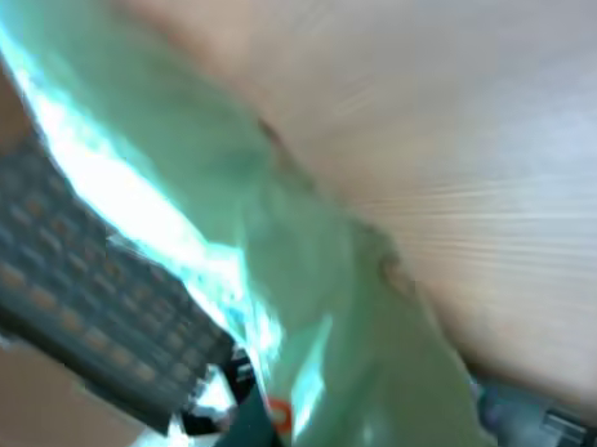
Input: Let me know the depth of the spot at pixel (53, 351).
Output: Roughly 45.4 cm.
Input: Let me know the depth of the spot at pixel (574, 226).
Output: Roughly 18.0 cm.
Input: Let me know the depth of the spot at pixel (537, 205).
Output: Roughly 18.8 cm.
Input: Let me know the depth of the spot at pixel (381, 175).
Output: Roughly 26.7 cm.
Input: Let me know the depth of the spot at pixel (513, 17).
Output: Roughly 13.3 cm.
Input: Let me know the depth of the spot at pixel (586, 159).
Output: Roughly 15.2 cm.
